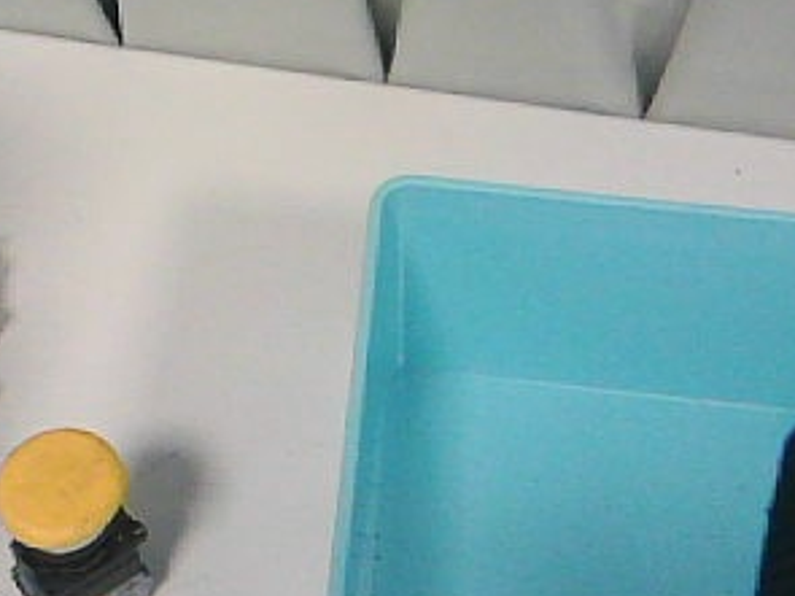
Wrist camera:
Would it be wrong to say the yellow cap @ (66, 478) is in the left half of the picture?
no
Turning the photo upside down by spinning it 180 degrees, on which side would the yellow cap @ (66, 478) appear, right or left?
right
